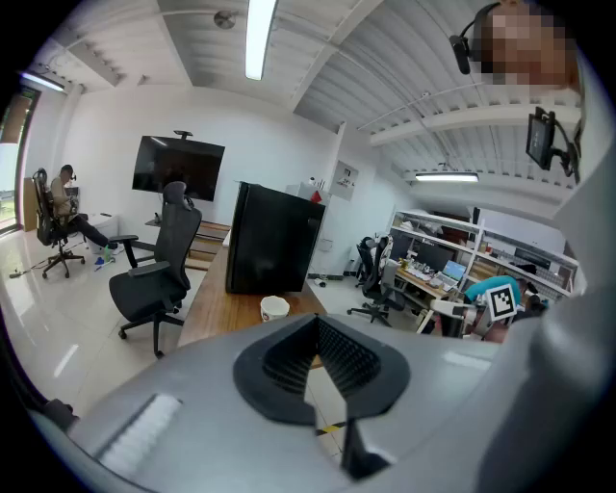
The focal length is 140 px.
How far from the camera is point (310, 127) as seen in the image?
2.03m

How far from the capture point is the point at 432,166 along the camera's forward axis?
232.3cm

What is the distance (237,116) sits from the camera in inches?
62.32

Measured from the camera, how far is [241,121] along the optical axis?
1.63m

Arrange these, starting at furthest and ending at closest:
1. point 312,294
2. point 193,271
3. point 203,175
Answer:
point 193,271
point 203,175
point 312,294

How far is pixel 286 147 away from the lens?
78.57 inches

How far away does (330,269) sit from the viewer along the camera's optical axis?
107.74 inches

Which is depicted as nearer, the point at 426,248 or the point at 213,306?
the point at 213,306

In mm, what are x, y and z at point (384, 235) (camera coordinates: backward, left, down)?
(-1638, -897, -115)

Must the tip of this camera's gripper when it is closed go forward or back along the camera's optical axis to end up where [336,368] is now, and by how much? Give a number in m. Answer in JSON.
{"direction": "back", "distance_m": 0.028}

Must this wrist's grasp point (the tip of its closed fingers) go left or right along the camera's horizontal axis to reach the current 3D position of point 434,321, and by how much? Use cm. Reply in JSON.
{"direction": "right", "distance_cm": 178.2}

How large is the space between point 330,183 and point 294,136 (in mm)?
967

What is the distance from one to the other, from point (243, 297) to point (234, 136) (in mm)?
2239

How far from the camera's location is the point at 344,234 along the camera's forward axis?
264.1 centimetres

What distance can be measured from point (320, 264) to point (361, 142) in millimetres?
2373

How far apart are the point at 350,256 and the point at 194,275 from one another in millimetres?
2744

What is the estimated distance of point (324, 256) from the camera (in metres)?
2.61

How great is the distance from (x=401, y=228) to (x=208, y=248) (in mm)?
3889

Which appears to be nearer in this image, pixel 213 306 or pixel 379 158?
pixel 213 306

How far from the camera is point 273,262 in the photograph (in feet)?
2.09

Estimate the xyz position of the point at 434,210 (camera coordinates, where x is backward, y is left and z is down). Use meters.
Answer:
(-3.903, -4.144, -1.153)

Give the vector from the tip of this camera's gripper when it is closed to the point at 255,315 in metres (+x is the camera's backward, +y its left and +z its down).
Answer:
(-0.422, 0.227, 0.230)

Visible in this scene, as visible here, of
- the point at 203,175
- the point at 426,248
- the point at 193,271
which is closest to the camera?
the point at 203,175

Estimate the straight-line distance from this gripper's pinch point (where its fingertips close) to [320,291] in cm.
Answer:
231.1

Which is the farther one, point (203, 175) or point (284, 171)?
point (284, 171)

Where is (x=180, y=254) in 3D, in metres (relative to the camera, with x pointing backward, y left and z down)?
(-0.797, 0.883, 0.067)

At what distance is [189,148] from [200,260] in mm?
1592
